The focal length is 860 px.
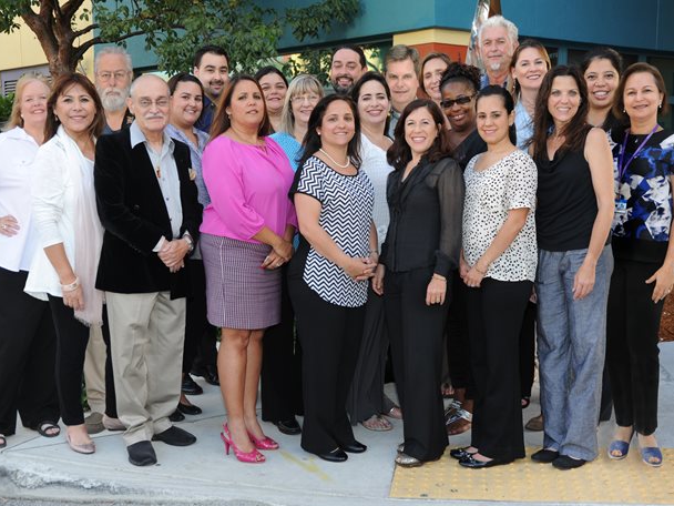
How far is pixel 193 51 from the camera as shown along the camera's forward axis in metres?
10.9

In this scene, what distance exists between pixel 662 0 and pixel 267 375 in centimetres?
1088

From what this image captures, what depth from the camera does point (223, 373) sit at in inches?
188

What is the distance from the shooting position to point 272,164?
4.75 m

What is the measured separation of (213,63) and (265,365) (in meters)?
2.37

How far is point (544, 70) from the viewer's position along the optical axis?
5.26 m

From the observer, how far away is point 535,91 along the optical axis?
17.4ft

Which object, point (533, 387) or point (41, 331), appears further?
point (533, 387)

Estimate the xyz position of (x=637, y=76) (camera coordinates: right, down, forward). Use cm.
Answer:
(159, -94, 456)

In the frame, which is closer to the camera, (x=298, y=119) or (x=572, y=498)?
(x=572, y=498)

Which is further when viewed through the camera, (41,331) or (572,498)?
(41,331)

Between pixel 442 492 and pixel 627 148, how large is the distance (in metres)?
2.07

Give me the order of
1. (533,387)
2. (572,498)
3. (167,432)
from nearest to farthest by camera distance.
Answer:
1. (572,498)
2. (167,432)
3. (533,387)

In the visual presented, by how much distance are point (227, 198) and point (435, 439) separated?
1732mm

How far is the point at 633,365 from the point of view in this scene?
184 inches

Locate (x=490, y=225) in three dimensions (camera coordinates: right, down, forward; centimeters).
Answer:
(80, -14, 450)

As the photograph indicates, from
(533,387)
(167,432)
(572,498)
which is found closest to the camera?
(572,498)

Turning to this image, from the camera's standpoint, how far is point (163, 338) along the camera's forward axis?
4.93m

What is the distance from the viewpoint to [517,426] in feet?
15.3

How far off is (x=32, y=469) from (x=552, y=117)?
3353mm

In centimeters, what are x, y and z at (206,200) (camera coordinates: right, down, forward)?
(-78, -32, 517)

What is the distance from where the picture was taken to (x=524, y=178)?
4.38 metres

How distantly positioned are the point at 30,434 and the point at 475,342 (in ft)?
8.80
